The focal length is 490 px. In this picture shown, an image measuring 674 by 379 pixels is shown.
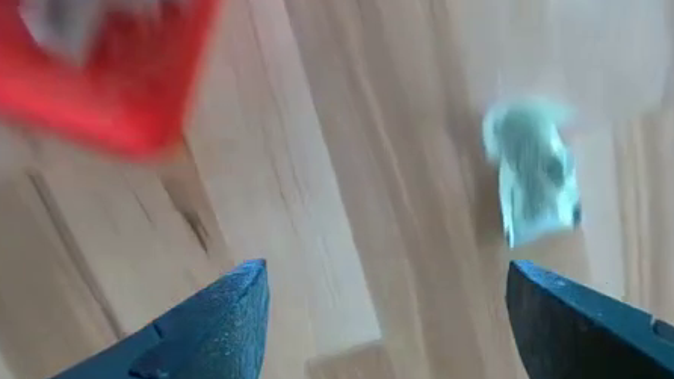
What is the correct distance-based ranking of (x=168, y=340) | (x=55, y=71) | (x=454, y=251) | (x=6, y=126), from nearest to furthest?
1. (x=168, y=340)
2. (x=55, y=71)
3. (x=6, y=126)
4. (x=454, y=251)

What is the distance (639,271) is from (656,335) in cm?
15.5

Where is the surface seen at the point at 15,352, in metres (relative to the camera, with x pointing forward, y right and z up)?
(0.178, -0.116, -0.059)

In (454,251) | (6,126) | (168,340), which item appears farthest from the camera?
(454,251)

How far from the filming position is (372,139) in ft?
0.577

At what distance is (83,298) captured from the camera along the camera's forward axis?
17.6 centimetres

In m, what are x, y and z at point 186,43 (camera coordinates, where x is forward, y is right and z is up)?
(0.155, -0.047, 0.046)

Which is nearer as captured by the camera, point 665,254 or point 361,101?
point 361,101

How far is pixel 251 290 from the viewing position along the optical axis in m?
0.090

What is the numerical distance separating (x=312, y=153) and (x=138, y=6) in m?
0.071

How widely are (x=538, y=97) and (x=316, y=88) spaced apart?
82 mm

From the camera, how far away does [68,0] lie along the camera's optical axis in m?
0.142

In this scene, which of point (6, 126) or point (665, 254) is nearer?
point (6, 126)

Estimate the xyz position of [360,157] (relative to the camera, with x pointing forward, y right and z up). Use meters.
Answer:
(0.177, 0.009, 0.011)

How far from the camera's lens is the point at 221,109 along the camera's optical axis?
167 millimetres

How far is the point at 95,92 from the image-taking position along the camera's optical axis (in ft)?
0.416

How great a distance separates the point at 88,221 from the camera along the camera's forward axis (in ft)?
0.559

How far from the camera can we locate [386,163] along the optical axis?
178mm

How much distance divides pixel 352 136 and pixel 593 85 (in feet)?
0.302

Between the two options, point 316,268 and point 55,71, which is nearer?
point 55,71

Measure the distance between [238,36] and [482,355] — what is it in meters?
0.155

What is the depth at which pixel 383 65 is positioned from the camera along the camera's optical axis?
17.0 centimetres

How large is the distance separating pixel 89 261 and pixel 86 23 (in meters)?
0.080
